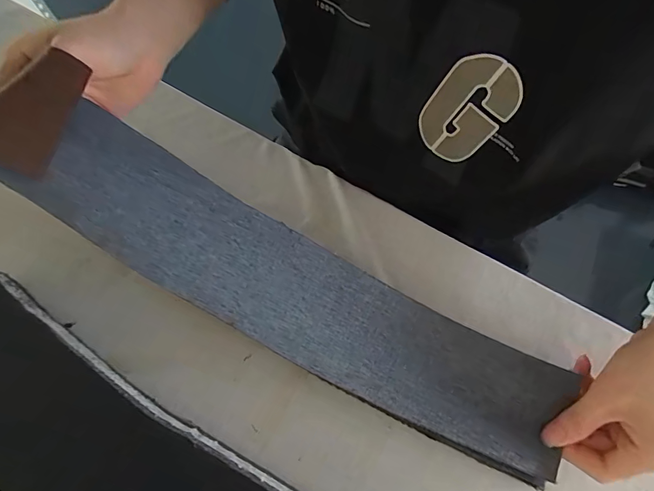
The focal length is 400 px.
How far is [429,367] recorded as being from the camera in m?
0.31

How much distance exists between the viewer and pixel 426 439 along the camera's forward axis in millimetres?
318

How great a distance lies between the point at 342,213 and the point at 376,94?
0.12 metres

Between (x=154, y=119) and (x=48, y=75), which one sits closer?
(x=48, y=75)

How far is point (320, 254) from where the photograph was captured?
32.4cm

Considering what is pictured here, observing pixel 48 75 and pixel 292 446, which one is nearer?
pixel 48 75

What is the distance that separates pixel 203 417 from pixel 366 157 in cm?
27.7

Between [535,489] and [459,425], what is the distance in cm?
8.2

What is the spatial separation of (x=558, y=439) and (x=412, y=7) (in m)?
0.32

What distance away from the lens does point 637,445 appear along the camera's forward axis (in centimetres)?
25.0

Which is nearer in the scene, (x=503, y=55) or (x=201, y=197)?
(x=503, y=55)

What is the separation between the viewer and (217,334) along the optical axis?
0.36 m

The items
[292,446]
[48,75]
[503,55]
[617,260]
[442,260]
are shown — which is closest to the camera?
[503,55]

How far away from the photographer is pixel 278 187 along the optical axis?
433 millimetres

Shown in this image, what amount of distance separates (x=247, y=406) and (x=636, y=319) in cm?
122.9

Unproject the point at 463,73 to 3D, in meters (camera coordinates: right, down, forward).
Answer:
(0.099, -0.123, 0.290)

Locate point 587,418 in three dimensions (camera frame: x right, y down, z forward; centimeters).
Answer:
(18.6, 12.3, 26.8)

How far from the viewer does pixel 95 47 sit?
1.006 ft

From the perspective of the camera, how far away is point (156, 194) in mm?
309

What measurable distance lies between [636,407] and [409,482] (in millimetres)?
171

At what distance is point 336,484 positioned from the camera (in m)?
0.31

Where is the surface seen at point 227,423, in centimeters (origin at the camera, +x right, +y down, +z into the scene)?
(-8.2, 14.8, 33.7)

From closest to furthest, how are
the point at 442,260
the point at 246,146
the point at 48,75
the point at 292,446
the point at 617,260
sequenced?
the point at 48,75, the point at 292,446, the point at 442,260, the point at 246,146, the point at 617,260
